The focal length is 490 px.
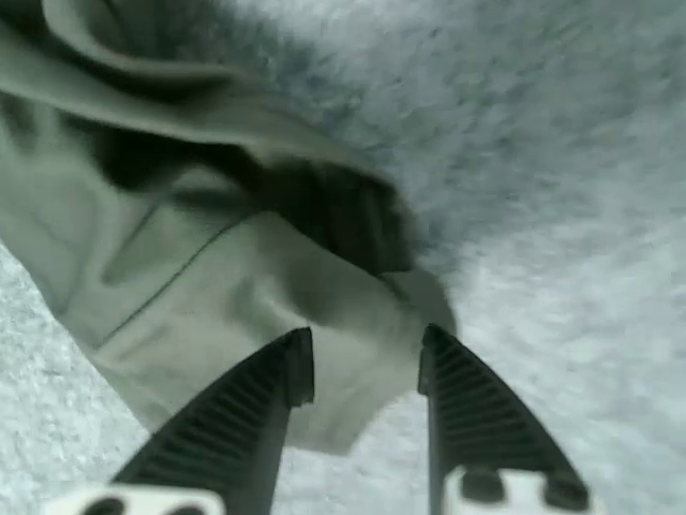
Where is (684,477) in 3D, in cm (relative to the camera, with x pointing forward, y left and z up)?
(19.1, -13.9, -8.9)

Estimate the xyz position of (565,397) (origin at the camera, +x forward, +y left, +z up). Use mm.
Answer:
(188, -89, -55)

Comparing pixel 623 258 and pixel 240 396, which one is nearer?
pixel 240 396

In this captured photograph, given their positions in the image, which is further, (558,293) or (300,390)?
(558,293)

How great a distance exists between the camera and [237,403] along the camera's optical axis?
3.91 inches

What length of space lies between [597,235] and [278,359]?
0.12 meters

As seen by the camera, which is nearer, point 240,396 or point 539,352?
point 240,396

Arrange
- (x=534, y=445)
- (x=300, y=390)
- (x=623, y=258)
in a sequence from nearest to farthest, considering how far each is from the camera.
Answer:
(x=534, y=445)
(x=300, y=390)
(x=623, y=258)

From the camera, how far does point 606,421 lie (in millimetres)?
188

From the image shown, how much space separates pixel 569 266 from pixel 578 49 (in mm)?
72

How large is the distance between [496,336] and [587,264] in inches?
1.62

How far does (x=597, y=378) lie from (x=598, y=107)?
98mm

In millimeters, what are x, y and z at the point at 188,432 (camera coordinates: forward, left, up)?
(90, 27, -33)

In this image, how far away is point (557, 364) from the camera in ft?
0.61

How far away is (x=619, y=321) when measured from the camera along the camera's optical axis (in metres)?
0.18

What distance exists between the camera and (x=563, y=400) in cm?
18.8

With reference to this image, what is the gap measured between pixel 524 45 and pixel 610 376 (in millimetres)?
123

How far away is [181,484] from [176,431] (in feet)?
0.04

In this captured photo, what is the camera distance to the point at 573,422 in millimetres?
190

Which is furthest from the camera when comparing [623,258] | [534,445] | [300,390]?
[623,258]

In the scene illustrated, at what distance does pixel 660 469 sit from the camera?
192mm

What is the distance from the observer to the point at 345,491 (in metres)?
0.22

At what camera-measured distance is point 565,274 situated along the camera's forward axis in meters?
0.17
